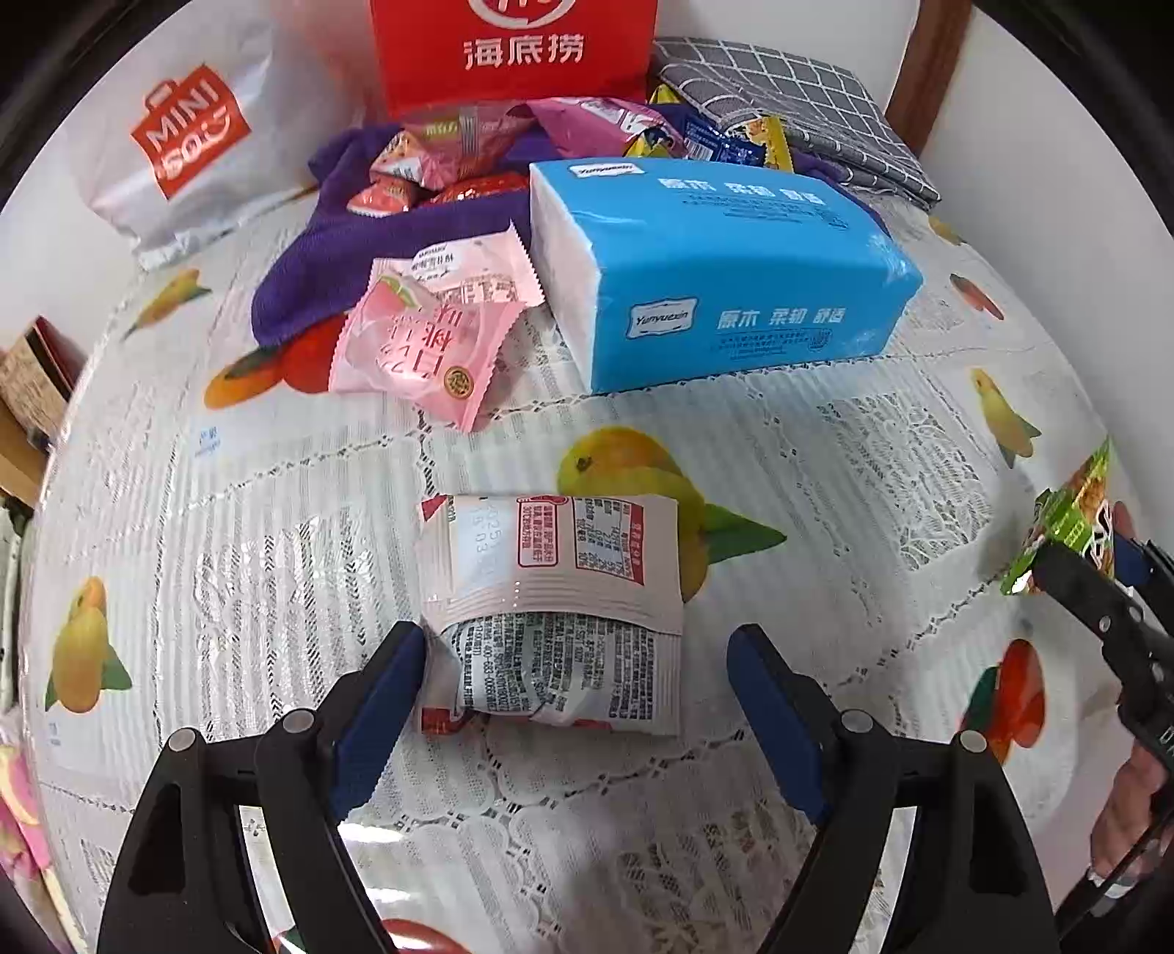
Question: To blur out the part of the purple towel at (320, 276) for privacy, which half of the image can stay sharp, right or left? Return JSON.
Answer: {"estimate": "right"}

Question: To shrink the gap between the blue tissue pack and the pink snack packet at (422, 349), which way in the picture should the blue tissue pack be slid, right or left? Return JSON.
Answer: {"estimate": "left"}

Question: If the purple towel at (320, 276) were shoved to the left across the picture, would it head toward the middle or the edge? Return JSON.
Answer: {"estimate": "the edge"}

